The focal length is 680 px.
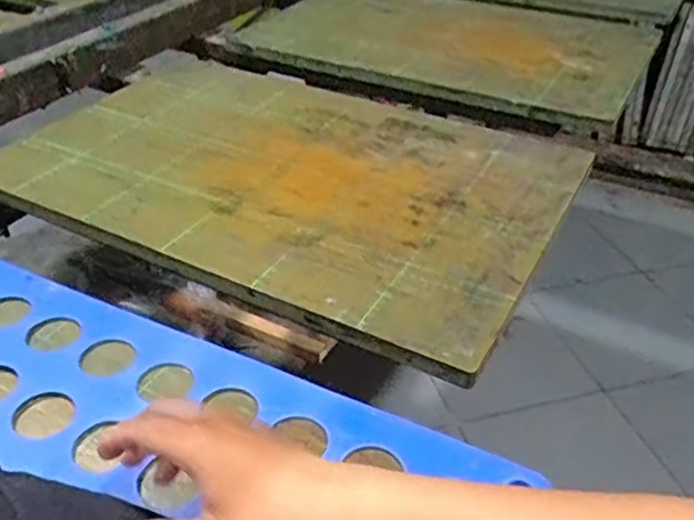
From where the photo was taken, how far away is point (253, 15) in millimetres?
1218

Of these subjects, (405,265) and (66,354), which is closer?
(66,354)

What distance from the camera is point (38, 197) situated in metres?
0.669

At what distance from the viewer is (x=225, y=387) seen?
0.472 metres

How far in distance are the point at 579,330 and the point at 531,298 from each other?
15.0 centimetres

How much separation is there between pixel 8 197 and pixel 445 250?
0.443 m

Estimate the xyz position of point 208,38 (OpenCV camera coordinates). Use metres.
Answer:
(-0.230, -0.369, 1.115)

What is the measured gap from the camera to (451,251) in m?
0.617

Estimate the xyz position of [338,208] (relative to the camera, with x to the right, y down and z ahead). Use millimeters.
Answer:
(-9, -52, 673)

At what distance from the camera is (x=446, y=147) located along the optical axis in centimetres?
78.1

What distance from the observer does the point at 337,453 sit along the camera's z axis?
1.446ft

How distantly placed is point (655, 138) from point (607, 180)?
1.573ft

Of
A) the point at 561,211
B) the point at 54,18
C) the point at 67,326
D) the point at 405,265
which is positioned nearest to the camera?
the point at 67,326

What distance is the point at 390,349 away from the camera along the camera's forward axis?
0.530m

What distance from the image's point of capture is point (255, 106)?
2.862ft

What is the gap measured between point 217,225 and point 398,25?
26.26 inches

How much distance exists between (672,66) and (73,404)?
242.6 centimetres

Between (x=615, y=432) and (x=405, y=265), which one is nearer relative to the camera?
(x=405, y=265)

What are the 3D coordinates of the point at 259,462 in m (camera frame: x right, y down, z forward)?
(-0.040, 0.093, 0.310)

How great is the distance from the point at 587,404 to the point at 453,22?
102.9 cm

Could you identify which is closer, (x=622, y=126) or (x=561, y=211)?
(x=561, y=211)

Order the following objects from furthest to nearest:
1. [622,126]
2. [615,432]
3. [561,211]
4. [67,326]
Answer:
[622,126]
[615,432]
[561,211]
[67,326]

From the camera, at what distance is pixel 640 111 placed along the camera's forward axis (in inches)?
100.75
